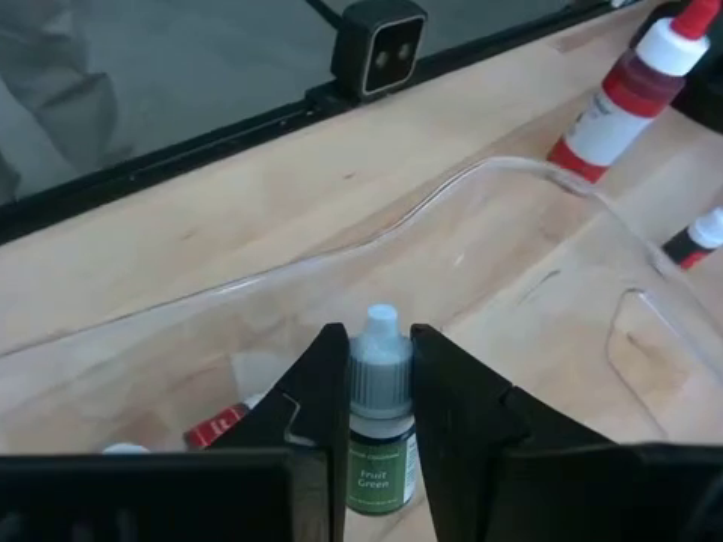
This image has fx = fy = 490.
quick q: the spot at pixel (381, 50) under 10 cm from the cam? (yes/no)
No.
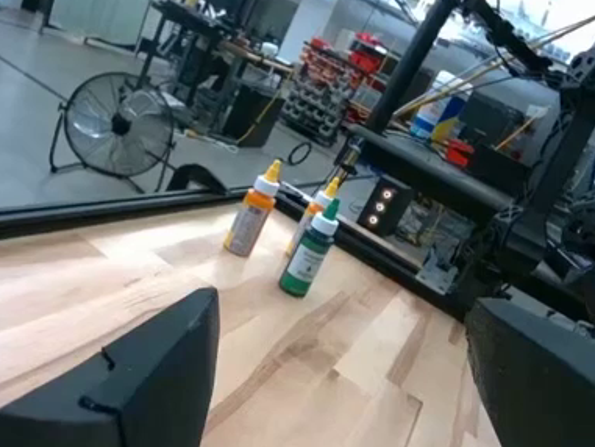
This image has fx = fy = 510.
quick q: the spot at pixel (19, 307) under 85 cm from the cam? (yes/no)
Yes.
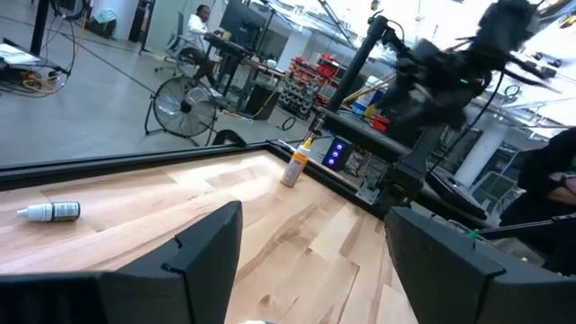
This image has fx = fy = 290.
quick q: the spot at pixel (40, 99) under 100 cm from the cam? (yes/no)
No.
